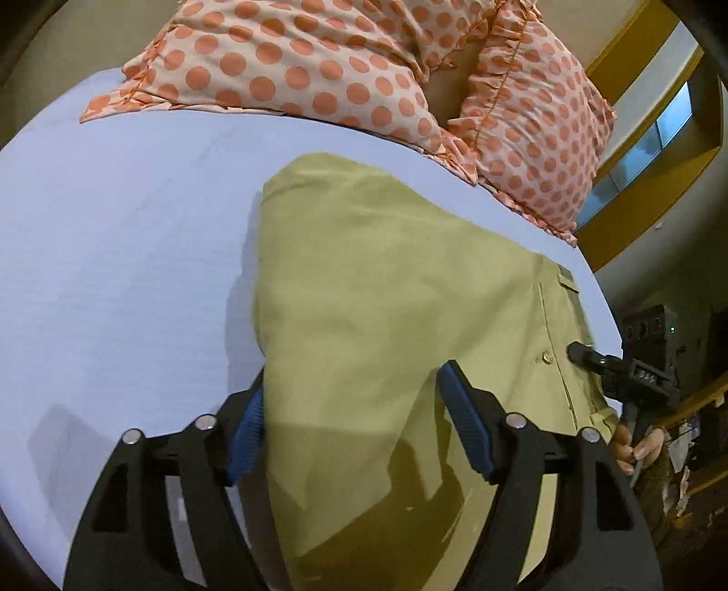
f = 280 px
<question>What's the depth of the spot at pixel x=583, y=268 in this frame? Tell me briefly.</question>
<answer>About 0.542 meters from the camera.</answer>
<question>the spot at pixel x=406, y=282 vs the spot at pixel x=260, y=418, which is further away
Answer in a sentence.</question>
<answer>The spot at pixel x=406, y=282, it's more distant.</answer>
<question>How far from the spot at pixel x=201, y=194 is the spot at pixel x=331, y=204? Answer in a sentence.</question>
<answer>That's roughly 0.090 meters.</answer>
<question>Compute the depth of the spot at pixel x=432, y=87 in camera coordinates. Answer in a sentence.</question>
<answer>I'd say 0.413 meters.</answer>
